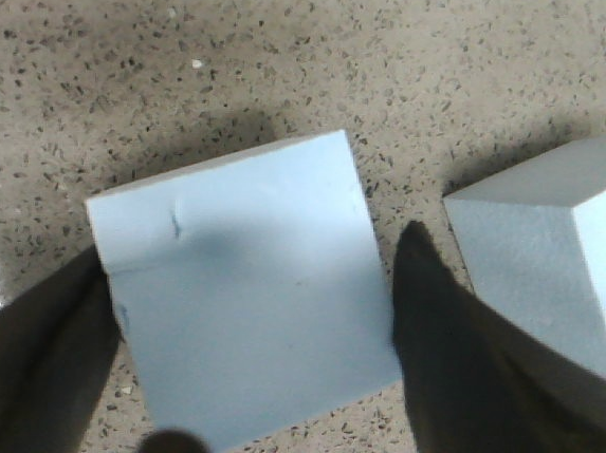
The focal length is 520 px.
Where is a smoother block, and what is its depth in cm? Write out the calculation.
Position in the image: (240, 257)
Edges: (123, 331), (377, 258)
Apparent span = √((377 − 123)² + (331 − 258)²) = 264 px
Actual span ≈ 5.6 cm
Depth = focal length × actual span / apparent span = 520 × 5.6 / 264 = 11.0 cm
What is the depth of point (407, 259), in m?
0.108
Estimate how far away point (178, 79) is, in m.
0.164
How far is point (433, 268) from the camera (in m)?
0.100
